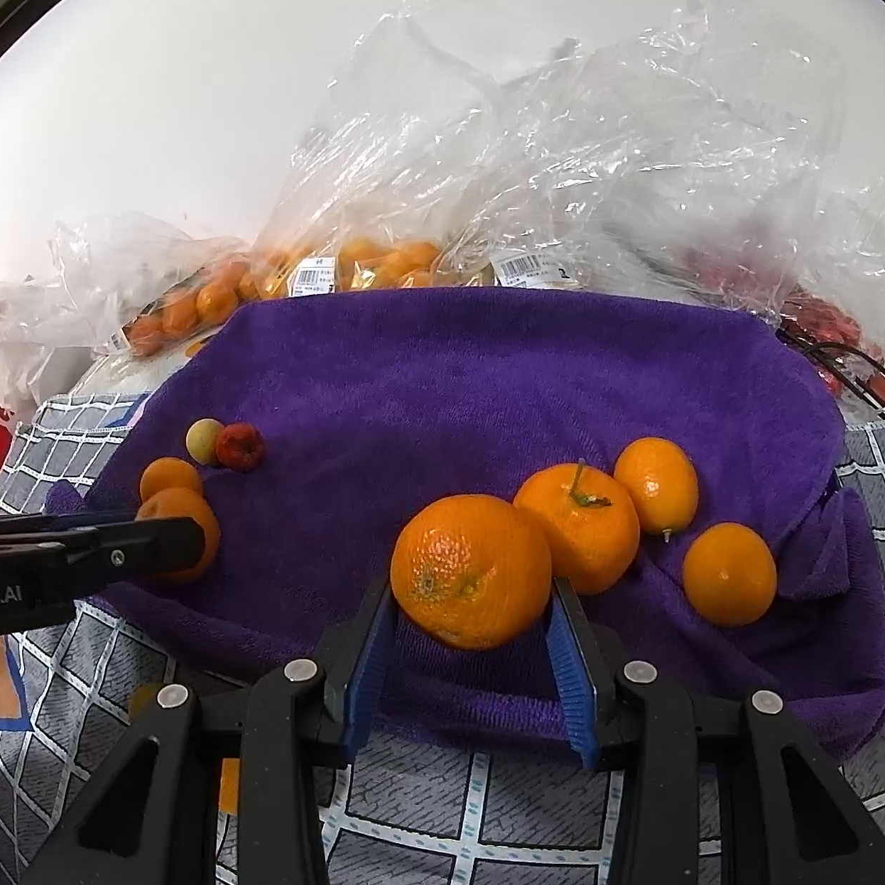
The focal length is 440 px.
To push the oval orange fruit @ (x=729, y=566) off the farther of the photo's left and right edges, which side of it do I poke, left or right?
right
Which horizontal direction in the image must a gripper holding the oval orange fruit @ (x=729, y=566) go to deliver it to the large orange @ (x=471, y=569), right or left?
left
